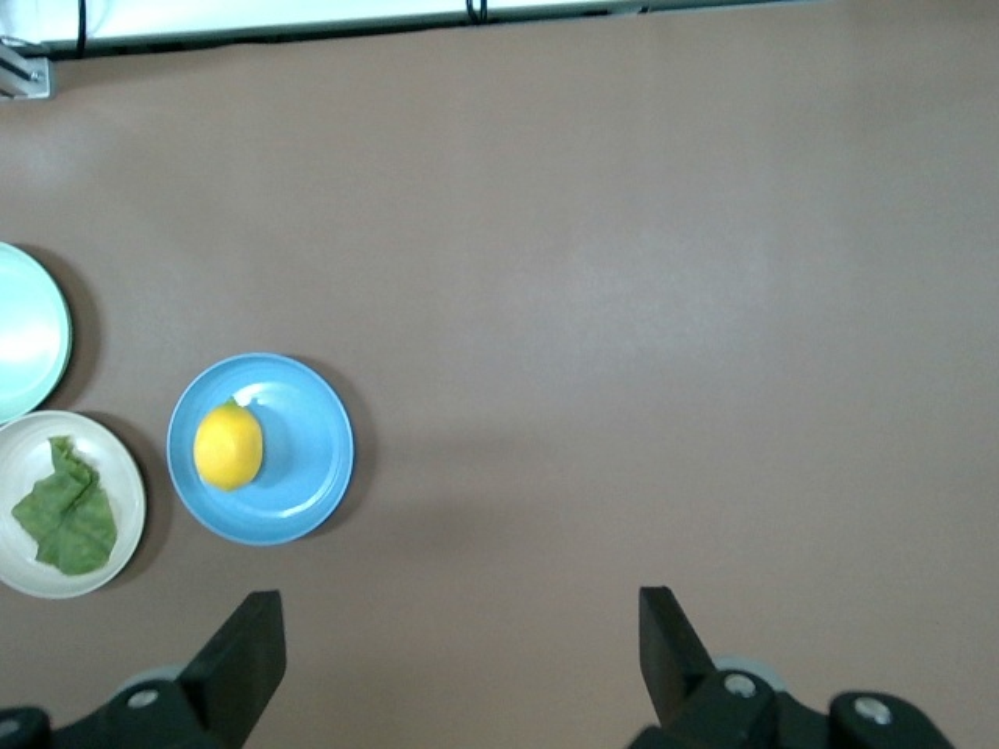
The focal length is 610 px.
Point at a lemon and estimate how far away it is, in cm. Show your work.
Position in the image: (230, 437)
Endpoints: (228, 401), (228, 490)
Span in pixels = 490 - 401 = 89 px
Real span ≈ 8.8 cm
Distance = focal length · real span / span in pixels = 610 · 8.8 / 89 = 60.3 cm
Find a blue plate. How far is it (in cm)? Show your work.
Position in the image: (300, 484)
Endpoints: (260, 353), (260, 543)
Span in pixels = 543 - 353 = 190 px
Real span ≈ 19.8 cm
Distance = focal length · real span / span in pixels = 610 · 19.8 / 190 = 63.6 cm
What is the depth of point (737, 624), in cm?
61.4
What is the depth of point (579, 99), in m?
0.609
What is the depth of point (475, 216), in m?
0.620
